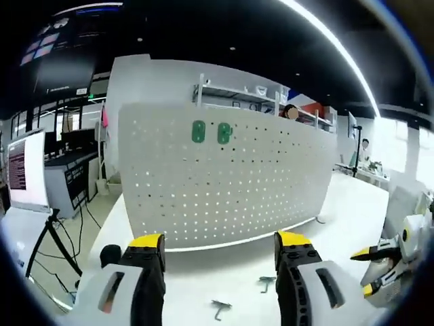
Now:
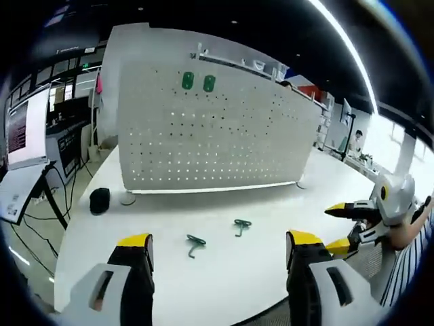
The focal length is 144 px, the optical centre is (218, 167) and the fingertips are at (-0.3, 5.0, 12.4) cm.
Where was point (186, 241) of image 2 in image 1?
[211, 304]
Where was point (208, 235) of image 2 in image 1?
[233, 296]
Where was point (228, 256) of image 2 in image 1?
[255, 315]
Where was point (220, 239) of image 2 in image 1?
[245, 299]
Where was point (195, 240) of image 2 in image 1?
[221, 304]
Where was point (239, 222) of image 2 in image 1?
[264, 278]
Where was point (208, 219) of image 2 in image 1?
[232, 278]
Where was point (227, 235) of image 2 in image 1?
[252, 293]
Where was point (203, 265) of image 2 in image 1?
out of view
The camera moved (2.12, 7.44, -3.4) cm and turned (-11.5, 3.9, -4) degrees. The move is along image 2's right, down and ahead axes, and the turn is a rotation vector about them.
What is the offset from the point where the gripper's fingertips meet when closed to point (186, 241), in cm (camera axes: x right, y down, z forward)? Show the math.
In image 1: (211, 304)
Lens distortion: too large to triangulate
Depth ~ 27.3 cm
Right of the camera ~ -6.7 cm
Down from the camera ~ 15.8 cm
From the fingertips = (right, down, depth) - fingertips = (-6.7, 15.8, 27.3) - (-0.3, 5.0, 12.4) = (-6.4, 10.8, 14.9) cm
If I closed now, would that point be between the fingertips? no
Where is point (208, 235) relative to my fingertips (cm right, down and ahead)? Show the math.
In image 1: (233, 296)
Lens distortion: too large to triangulate
Depth ~ 30.0 cm
Right of the camera ~ -2.2 cm
Down from the camera ~ 15.3 cm
From the fingertips = (right, down, depth) - fingertips = (-2.2, 15.3, 30.0) - (-0.3, 5.0, 12.4) = (-1.9, 10.3, 17.6) cm
If I closed now, would that point be between the fingertips? no
